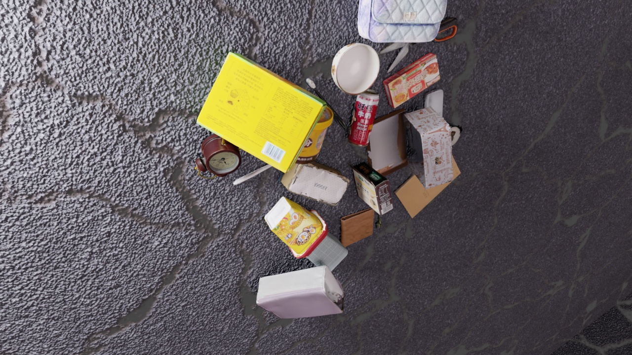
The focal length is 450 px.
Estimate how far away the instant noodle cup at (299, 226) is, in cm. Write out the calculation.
Edges: (275, 204), (317, 245)
True size ≈ 14.8 cm
Size in the image = sqrt((317 - 275)^2 + (245 - 204)^2) = 59 px
Depth = focal length * true size / size in the image = 450 * 14.8 / 59 = 112.9 cm
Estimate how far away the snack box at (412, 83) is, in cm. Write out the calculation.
Edges: (386, 96), (438, 64)
True size ≈ 15.4 cm
Size in the image = sqrt((438 - 386)^2 + (96 - 64)^2) = 61 px
Depth = focal length * true size / size in the image = 450 * 15.4 / 61 = 113.6 cm
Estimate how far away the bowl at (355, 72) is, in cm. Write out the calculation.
Edges: (355, 43), (355, 94)
True size ≈ 11.6 cm
Size in the image = 94 - 43 = 51 px
Depth = focal length * true size / size in the image = 450 * 11.6 / 51 = 102.4 cm
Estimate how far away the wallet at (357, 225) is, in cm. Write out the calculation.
Edges: (371, 209), (344, 246)
True size ≈ 13.5 cm
Size in the image = sqrt((371 - 344)^2 + (246 - 209)^2) = 46 px
Depth = focal length * true size / size in the image = 450 * 13.5 / 46 = 132.1 cm
